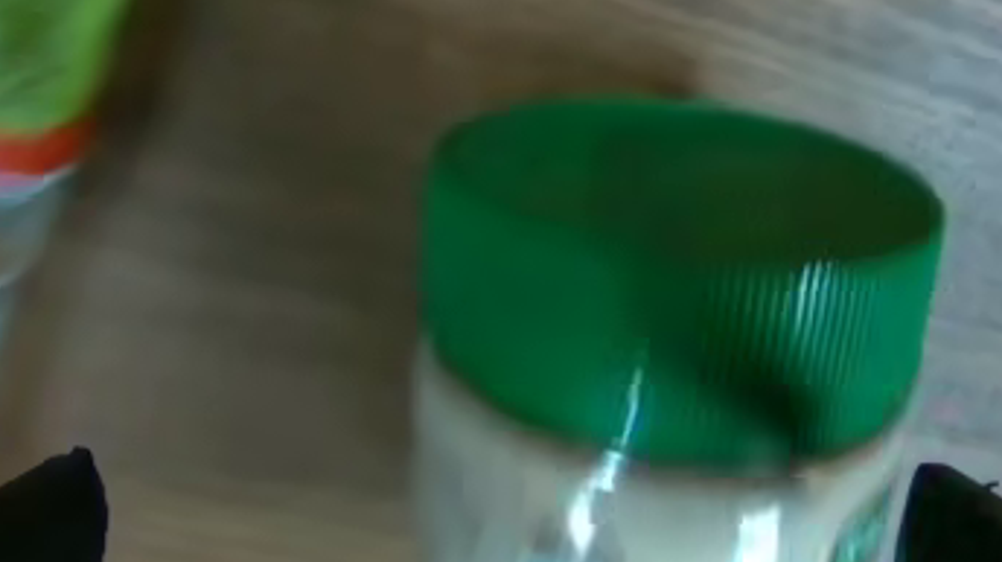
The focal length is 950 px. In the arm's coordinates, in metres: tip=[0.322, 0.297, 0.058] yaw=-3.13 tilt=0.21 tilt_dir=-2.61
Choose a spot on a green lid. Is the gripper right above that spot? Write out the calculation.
Green lid: at (656, 266)
Going straight down, the gripper lands at: (481, 440)
Gap right in the picture ≈ 0.018 m
Gap up in the picture ≈ 0.022 m
Picture right, in the arm's axes = (cos(yaw), sin(yaw)) = (cos(-3.13), sin(-3.13)) = (-1.000, -0.012)
Picture up, in the arm's axes = (-sin(yaw), cos(yaw)) = (0.012, -1.000)
Move = gap right * picture right + gap up * picture up = 0.018 * (-1.000, -0.012) + 0.022 * (0.012, -1.000) = (-0.018, -0.022) m
Goal = tip + move = (0.322, 0.297) + (-0.018, -0.022) = (0.304, 0.275) m
Distance to move = sqrt((-0.018)^2 + (-0.022)^2) = 0.028 m
Lined up (within 0.02 m)? 0.028 >= 0.02, so no
